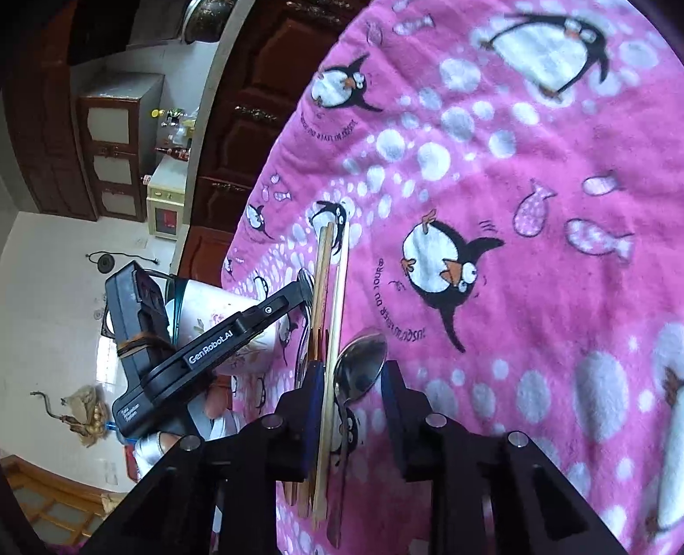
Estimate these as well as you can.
Which is nearer to the camera, would you say: the spot at (137, 336) or the spot at (225, 348)?
=> Checking the spot at (137, 336) against the spot at (225, 348), the one with less depth is the spot at (137, 336).
How far back from the spot at (564, 436) is the spot at (359, 417) along the optical axis (centimetres)? No need to be exact.
=> The distance from the camera to the spot at (359, 417) exceeds that to the spot at (564, 436) by 9 centimeters.
What is the depth value of the spot at (214, 271) (centimetres)? No need to be exact.
=> The spot at (214, 271) sits 128 centimeters from the camera.
How far back from the lens is the spot at (448, 420) (centimetres)? No need to be exact.
=> The photo places the spot at (448, 420) at a depth of 7 centimeters.
What is the distance between the camera and the spot at (405, 351) (centimetres)? No need to be exact.
=> The camera sees the spot at (405, 351) at a depth of 12 centimeters.
